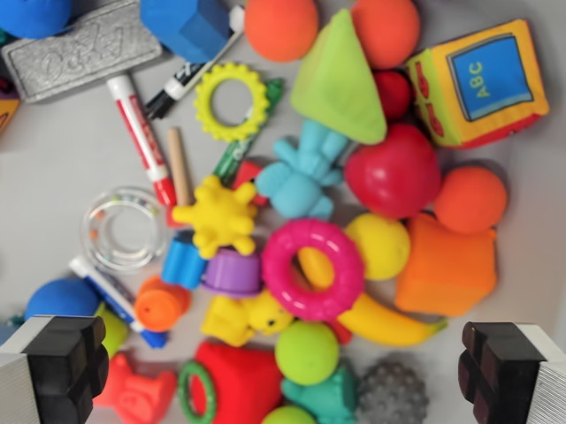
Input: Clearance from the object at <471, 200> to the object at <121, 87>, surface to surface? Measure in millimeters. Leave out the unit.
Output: 221
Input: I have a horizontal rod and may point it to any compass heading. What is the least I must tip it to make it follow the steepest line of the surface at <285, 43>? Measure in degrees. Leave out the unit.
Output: 32
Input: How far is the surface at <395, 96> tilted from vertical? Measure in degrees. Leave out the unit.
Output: 75
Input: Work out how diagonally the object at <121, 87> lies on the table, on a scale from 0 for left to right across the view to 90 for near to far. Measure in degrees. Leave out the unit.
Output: 71
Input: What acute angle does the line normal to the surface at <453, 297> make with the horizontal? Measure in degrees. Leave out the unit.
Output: 54
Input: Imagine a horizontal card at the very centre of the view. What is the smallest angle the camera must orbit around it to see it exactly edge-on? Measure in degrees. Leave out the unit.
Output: 75
